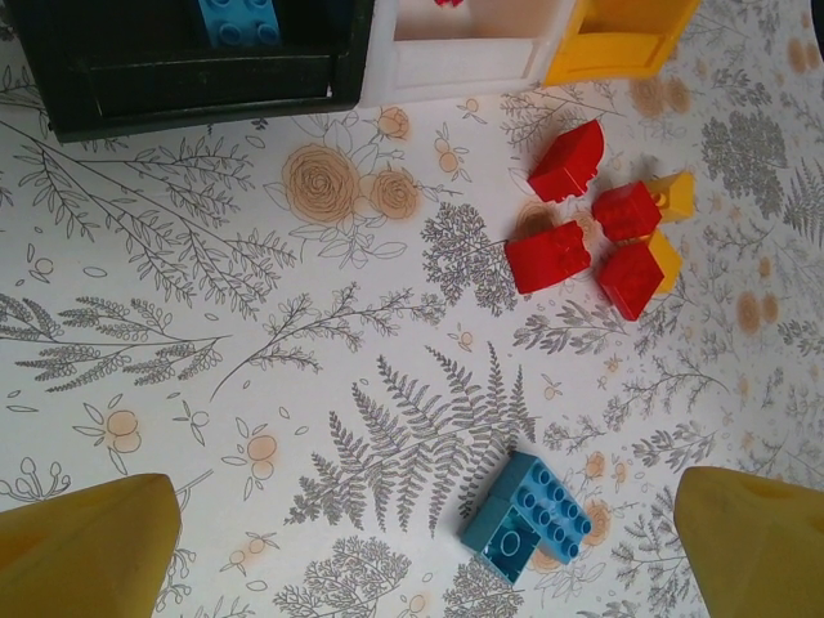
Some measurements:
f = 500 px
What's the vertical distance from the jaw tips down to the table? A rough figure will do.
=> Around 154 mm.
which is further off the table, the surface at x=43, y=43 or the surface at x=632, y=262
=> The surface at x=43, y=43.
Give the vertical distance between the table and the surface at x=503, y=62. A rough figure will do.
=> Around 39 mm.
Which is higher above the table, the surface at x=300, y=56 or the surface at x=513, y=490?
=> The surface at x=300, y=56.
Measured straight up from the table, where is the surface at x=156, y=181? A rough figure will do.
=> Around 0 mm.
